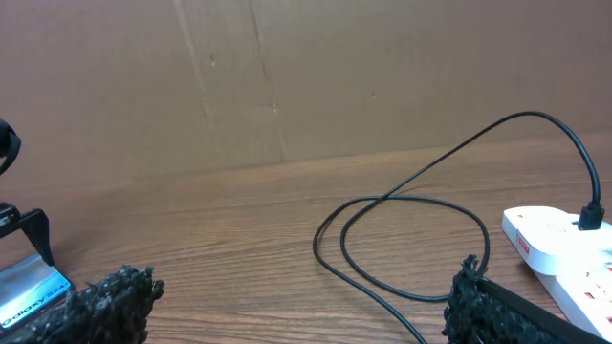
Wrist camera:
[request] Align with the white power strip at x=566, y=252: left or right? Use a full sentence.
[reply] The white power strip at x=566, y=252 is positioned to the gripper's right.
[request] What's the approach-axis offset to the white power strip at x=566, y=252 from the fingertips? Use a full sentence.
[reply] For the fingertips to be even with the white power strip at x=566, y=252, the arm must advance 13.0 centimetres.
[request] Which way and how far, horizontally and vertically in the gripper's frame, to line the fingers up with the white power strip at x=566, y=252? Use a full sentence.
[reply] The sideways and vertical offset from the gripper's axis to the white power strip at x=566, y=252 is 21.4 centimetres to the right and 9.4 centimetres down.
